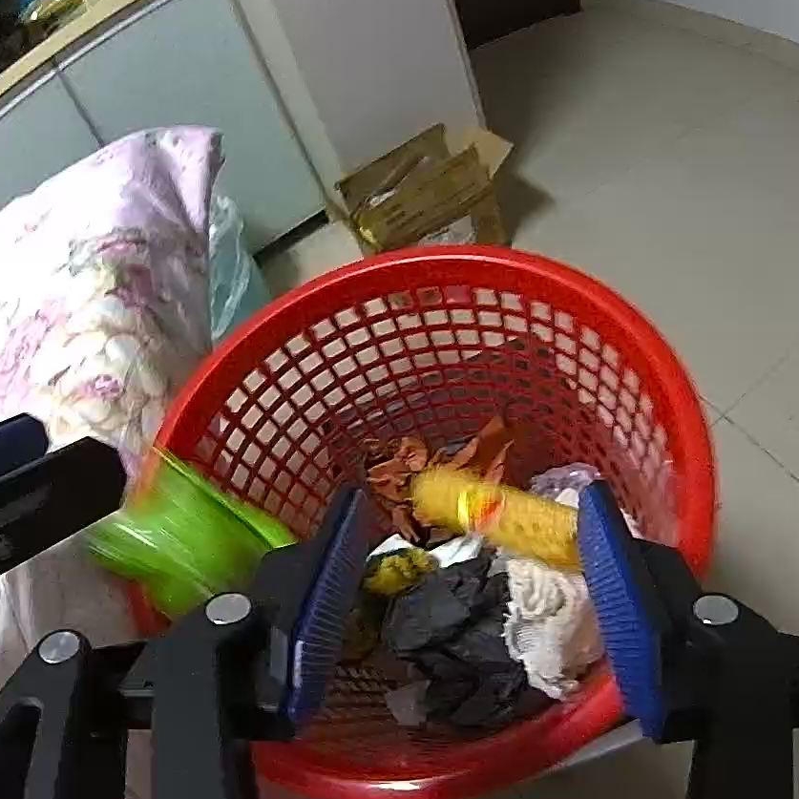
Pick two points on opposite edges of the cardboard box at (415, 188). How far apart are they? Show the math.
Actual span: about 29.2 cm
Edge pixels: (341, 194), (493, 182)
Span in pixels = sqrt((493 - 341)^2 + (194 - 182)^2) = 152 px
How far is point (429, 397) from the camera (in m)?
0.280
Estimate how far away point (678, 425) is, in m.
0.167
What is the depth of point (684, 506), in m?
0.154
